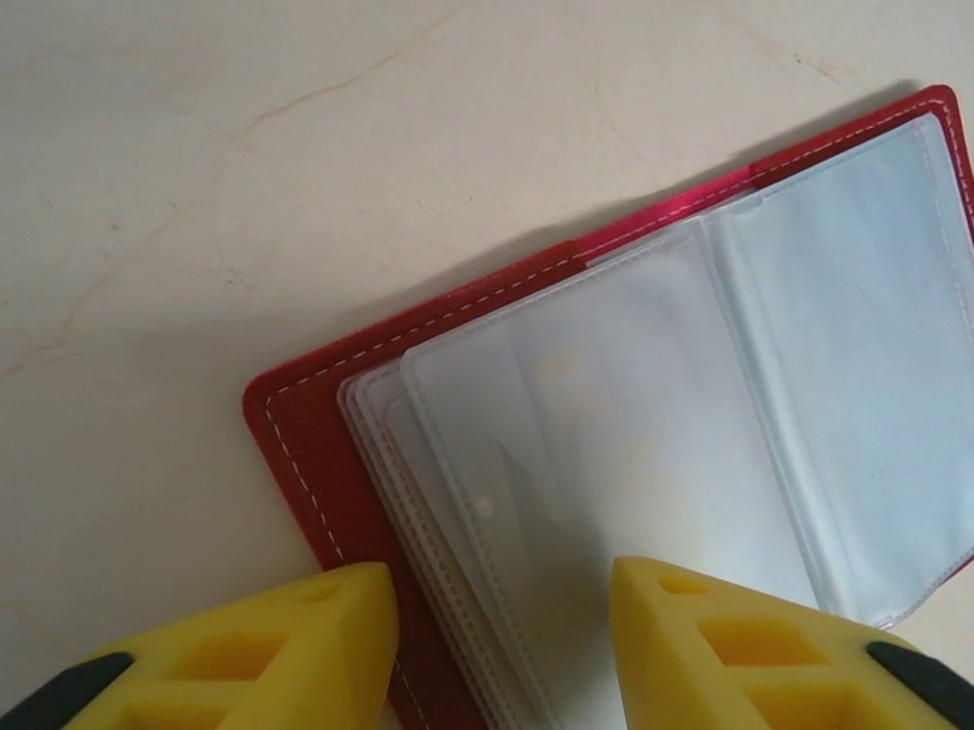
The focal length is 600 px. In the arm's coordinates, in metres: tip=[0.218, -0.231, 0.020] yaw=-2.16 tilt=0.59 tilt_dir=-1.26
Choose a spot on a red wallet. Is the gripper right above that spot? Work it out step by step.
Red wallet: pixel (292, 411)
Going straight down, the gripper lands at: (491, 581)
Gap right in the image ≈ -0.029 m
Gap up in the image ≈ 0.030 m
Image right, in the arm's axes = (cos(yaw), sin(yaw)) = (cos(-2.16), sin(-2.16)) = (-0.556, -0.831)
Image up, in the arm's axes = (-sin(yaw), cos(yaw)) = (0.831, -0.556)
Move = gap right × image right + gap up × image up = -0.029 × (-0.556, -0.831) + 0.030 × (0.831, -0.556) = (0.041, 0.007) m
Goal = tip + move = (0.218, -0.231) + (0.041, 0.007) = (0.259, -0.224) m
Distance to move = √(0.041² + 0.007²) = 0.042 m
Lined up (within 0.02 m)? 0.042 ≥ 0.02, so no
